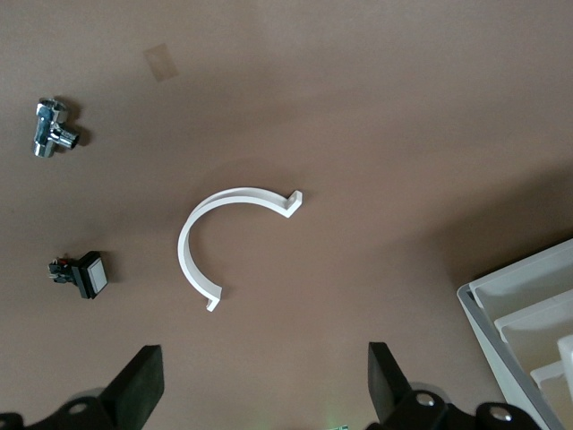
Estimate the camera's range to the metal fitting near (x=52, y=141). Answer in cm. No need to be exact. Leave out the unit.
35

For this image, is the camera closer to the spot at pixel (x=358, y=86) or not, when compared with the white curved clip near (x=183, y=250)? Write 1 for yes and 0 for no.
1

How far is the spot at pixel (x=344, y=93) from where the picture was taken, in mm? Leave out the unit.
349

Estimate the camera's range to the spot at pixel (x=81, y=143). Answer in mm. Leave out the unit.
362

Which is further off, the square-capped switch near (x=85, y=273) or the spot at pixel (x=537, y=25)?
square-capped switch near (x=85, y=273)

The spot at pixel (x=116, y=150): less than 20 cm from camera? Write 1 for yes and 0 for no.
0

